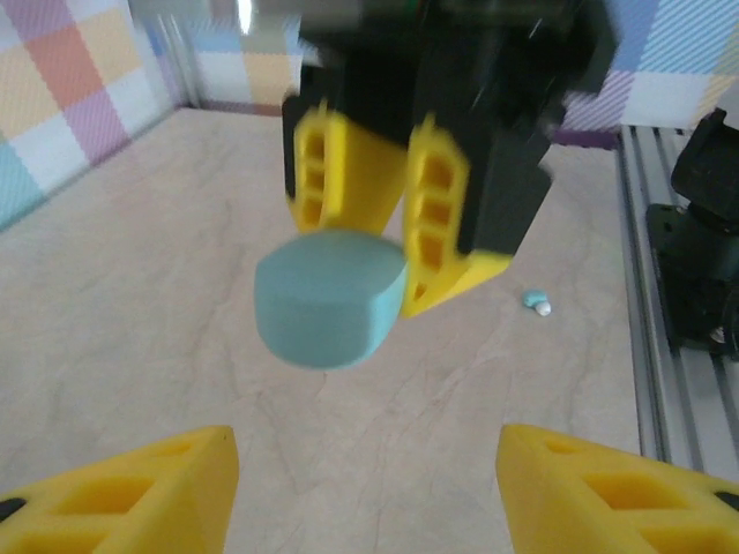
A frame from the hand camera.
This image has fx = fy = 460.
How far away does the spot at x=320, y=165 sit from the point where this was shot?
6.2 inches
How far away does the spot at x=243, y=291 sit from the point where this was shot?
17.8 inches
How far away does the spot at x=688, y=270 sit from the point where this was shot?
16.1 inches
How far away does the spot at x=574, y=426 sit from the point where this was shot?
12.9 inches
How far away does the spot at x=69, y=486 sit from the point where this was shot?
2.6 inches
